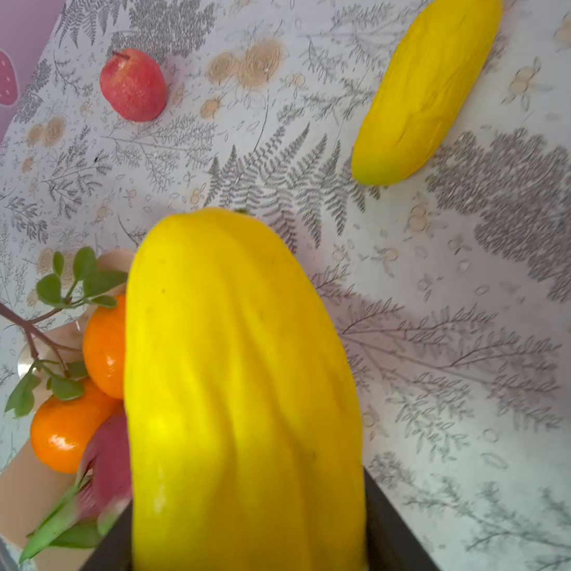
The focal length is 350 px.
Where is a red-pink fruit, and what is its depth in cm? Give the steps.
Position in the image: (132, 79)
Edges: (116, 111), (154, 60)
Apparent size = √((154 - 116)² + (111 - 60)²) = 64 px
Physical size ≈ 5.5 cm
Distance from the camera = focal length × physical size / apparent size = 350 × 5.5 / 64 = 30.1 cm
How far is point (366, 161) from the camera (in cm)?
21.2
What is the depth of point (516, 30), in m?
0.22
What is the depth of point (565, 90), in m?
0.20
